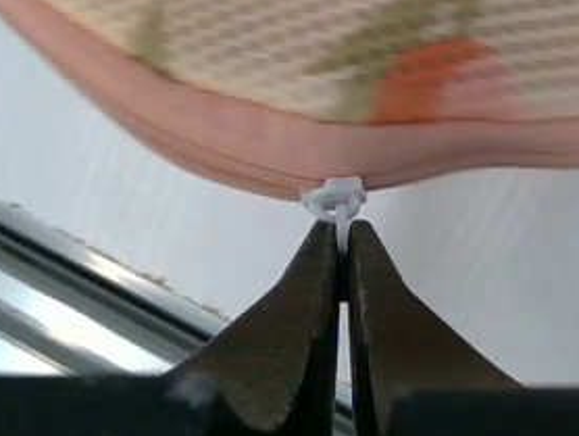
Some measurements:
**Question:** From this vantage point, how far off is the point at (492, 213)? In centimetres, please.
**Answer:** Around 21.0 cm.

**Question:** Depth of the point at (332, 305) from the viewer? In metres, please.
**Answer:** Around 0.107 m.

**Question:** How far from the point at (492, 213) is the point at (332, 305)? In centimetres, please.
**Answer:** Around 11.3 cm.

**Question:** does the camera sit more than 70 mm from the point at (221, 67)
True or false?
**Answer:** True.

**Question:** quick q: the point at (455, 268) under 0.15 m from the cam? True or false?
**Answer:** False.

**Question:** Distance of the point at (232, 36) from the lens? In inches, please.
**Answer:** Around 5.0 in.

